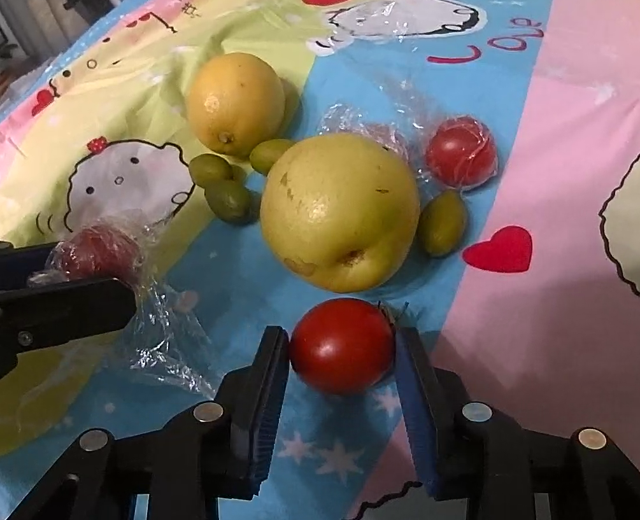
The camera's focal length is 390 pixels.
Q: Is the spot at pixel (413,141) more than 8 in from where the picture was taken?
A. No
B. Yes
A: A.
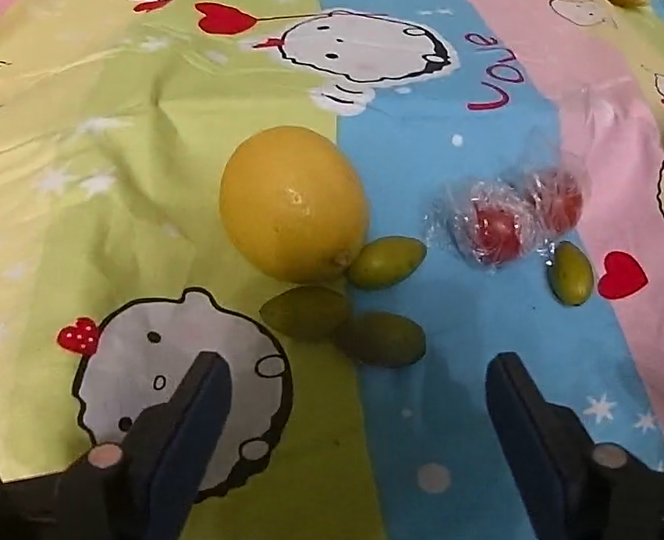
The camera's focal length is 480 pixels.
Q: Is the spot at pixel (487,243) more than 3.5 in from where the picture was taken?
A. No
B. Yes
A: B.
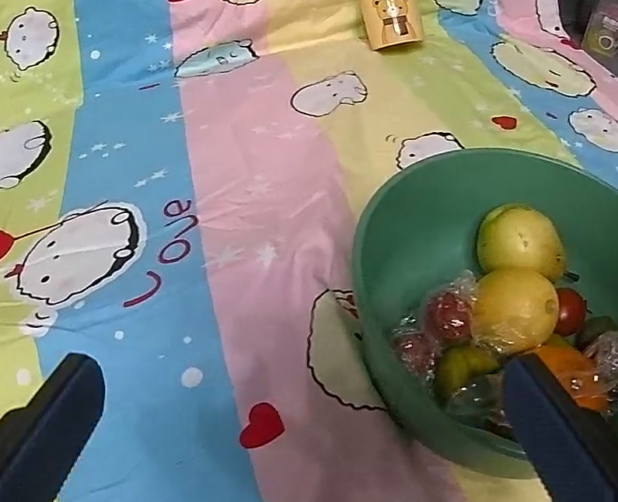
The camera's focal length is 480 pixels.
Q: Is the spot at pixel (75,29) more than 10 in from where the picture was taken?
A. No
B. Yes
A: B.
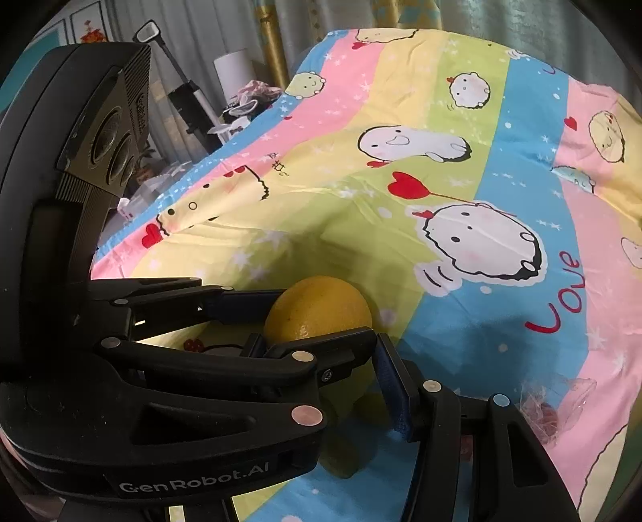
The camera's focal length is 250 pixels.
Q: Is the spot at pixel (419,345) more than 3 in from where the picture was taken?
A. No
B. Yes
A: B.
